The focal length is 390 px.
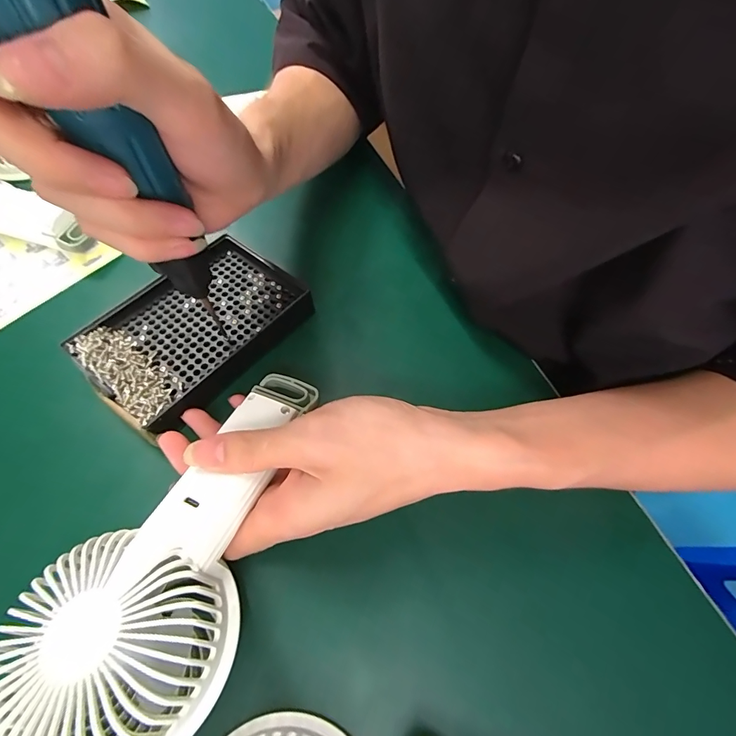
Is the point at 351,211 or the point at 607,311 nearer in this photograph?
the point at 607,311

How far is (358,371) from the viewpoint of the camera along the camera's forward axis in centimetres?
27.3

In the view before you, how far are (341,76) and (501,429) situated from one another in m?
0.297

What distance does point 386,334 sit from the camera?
0.292 metres

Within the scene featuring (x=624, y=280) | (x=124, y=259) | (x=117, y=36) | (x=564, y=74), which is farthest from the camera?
(x=124, y=259)

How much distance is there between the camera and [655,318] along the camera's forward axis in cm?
19.6

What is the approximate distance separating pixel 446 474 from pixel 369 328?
0.144 meters

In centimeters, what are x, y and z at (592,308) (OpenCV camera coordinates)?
(13.2, -3.4, 23.0)

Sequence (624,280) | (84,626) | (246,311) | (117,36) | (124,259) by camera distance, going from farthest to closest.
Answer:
(124,259) → (246,311) → (624,280) → (84,626) → (117,36)

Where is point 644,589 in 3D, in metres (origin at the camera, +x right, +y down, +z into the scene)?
(0.159, 0.127, 0.221)

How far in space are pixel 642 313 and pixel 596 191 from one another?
0.065 m

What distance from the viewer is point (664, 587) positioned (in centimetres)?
21.8

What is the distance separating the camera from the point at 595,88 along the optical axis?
0.167 m

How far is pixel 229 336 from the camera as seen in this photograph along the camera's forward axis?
268 millimetres

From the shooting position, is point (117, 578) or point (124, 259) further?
point (124, 259)

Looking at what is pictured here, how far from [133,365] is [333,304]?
0.467 feet

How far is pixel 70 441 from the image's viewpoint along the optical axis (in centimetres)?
25.3

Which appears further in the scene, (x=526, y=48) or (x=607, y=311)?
(x=607, y=311)

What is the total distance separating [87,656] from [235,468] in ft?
0.272

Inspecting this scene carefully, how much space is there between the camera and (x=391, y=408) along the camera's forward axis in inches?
7.03

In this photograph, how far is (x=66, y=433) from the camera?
0.837ft

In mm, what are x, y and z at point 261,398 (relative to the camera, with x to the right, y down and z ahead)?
(-59, 18, 220)

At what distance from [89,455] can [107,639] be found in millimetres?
139
